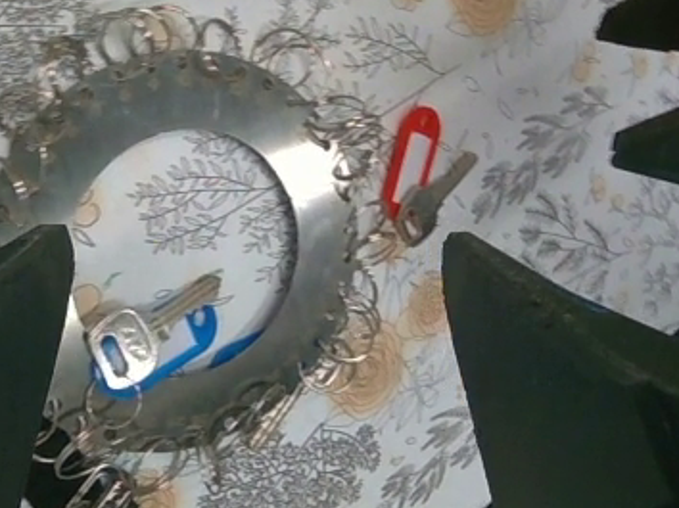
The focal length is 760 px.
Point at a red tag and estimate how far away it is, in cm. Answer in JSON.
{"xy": [422, 127], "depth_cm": 31.4}
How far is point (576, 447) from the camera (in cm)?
8.6
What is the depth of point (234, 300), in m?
0.28
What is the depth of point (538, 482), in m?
0.10
